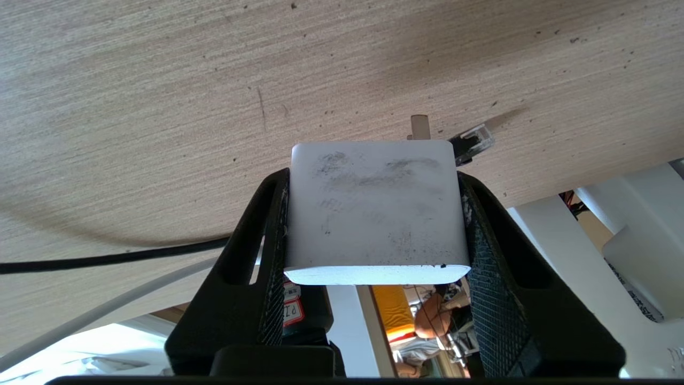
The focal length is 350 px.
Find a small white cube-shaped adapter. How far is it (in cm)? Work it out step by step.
Position in the image: (376, 228)
Edge pixels: (288, 214), (462, 211)
Size in pixels = sqrt((462 - 288)^2 + (214 - 211)^2) = 174 px
Real size: about 5.5 cm
Distance from the camera = focal length * real size / size in pixels = 350 * 5.5 / 174 = 11.1 cm
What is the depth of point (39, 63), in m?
0.12
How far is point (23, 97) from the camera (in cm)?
12.3
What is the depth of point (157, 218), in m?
0.20
